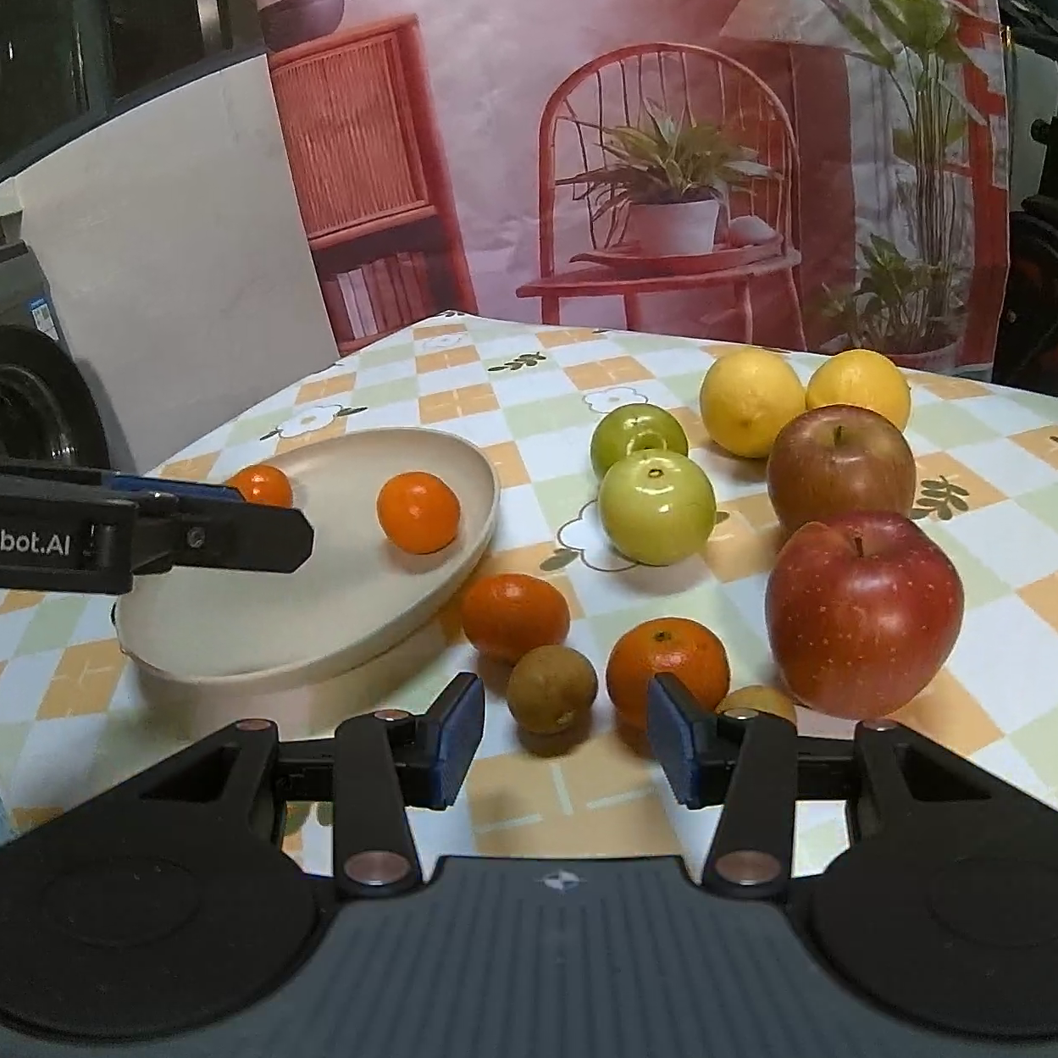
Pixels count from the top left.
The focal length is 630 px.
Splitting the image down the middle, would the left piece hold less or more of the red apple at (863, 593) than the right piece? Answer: less
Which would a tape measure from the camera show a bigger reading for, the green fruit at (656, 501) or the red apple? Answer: the green fruit
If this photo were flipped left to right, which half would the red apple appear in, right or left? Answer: left
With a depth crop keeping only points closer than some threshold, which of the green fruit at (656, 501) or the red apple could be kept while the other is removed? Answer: the red apple
